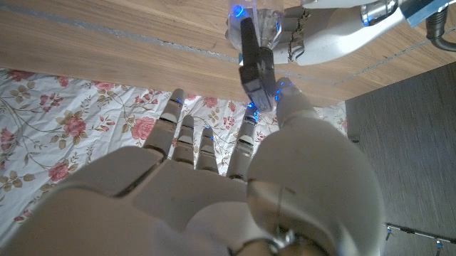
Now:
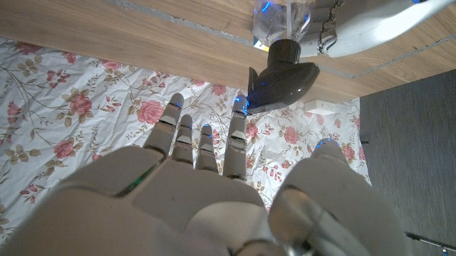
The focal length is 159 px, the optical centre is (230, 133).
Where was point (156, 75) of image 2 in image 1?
[148, 92]
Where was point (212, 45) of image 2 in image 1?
[201, 63]
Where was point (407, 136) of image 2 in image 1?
[394, 133]
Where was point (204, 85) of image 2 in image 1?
[195, 99]
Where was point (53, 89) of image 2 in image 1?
[46, 113]
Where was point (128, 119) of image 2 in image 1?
[122, 137]
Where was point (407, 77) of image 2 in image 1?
[383, 81]
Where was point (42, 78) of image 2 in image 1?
[35, 103]
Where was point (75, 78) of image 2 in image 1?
[68, 101]
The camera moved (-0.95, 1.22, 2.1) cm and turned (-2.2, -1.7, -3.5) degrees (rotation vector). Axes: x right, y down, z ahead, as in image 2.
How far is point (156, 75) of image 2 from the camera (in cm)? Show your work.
In image 1: (148, 92)
Lens distortion: small
With the camera's turn undone = (148, 92) rotated by (2.2, 1.7, 3.5) degrees = (156, 81)
Shift in y = 81 - 75 = 6 px, too small to triangulate
Depth ≈ 56.5 cm
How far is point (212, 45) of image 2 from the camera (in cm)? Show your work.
In image 1: (201, 63)
Lens distortion: small, but non-square pixels can throw off triangulation
Depth ≈ 42.6 cm
